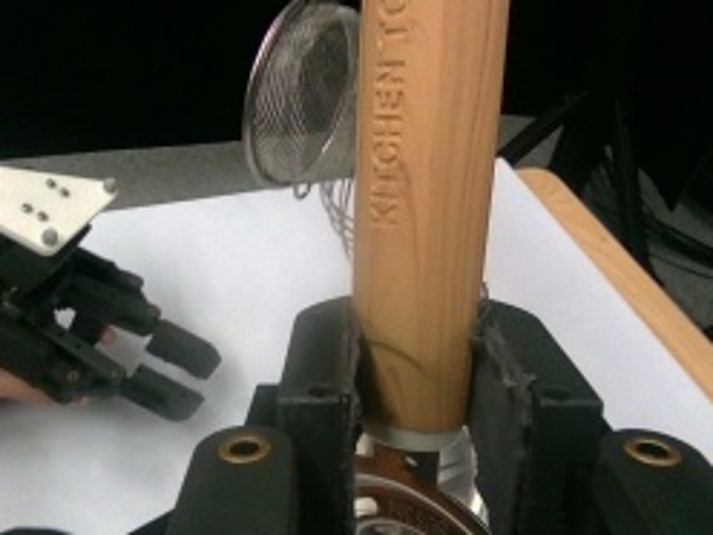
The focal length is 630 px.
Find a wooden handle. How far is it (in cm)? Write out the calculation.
Position in the image: (432, 30)
Endpoints: (358, 200), (487, 208)
Span in pixels = sqrt((487 - 358)**2 + (208 - 200)**2) = 129 px
Real span ~ 1.9 cm
Depth = focal length * real span / span in pixels = 630 * 1.9 / 129 = 9.3 cm
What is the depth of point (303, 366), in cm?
8.4
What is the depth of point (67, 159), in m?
1.403
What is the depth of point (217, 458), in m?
0.071
